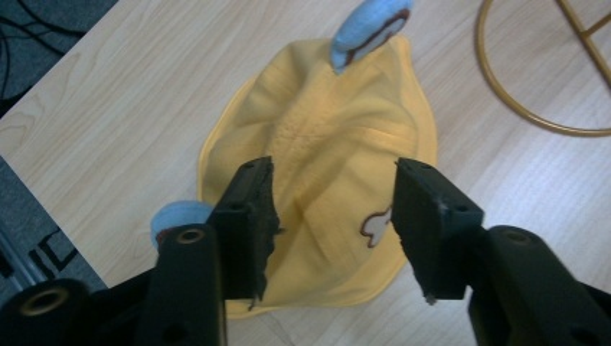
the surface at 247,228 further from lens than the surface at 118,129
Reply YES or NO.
NO.
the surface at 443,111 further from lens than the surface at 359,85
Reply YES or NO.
YES.
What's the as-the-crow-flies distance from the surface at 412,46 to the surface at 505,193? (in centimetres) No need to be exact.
14 cm.
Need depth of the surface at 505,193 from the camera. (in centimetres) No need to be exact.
24 cm.
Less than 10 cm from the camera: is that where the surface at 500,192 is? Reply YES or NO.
NO.
